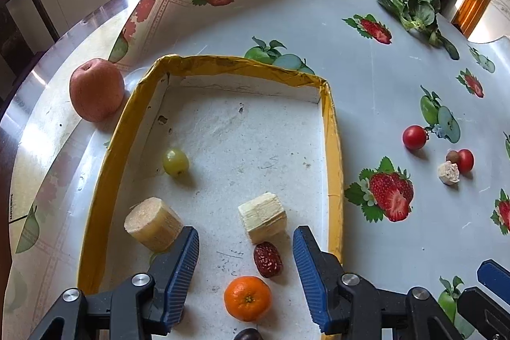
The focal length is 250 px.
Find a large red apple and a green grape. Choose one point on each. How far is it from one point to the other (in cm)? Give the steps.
Large red apple: pixel (96, 87), depth ≈ 21.9 cm
Green grape: pixel (173, 161), depth ≈ 21.2 cm
Difference in the image plane ≈ 12.5 cm
Depth difference = 21.9 - 21.2 = 0.7 cm
Total distance = √(difference in the image plane² + depth difference²) = √(12.5² + 0.7²) = 12.5 cm
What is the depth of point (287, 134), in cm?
25.1
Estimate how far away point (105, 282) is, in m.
0.168
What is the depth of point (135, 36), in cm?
28.3
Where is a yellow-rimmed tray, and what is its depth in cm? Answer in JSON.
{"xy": [253, 127], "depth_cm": 25.5}
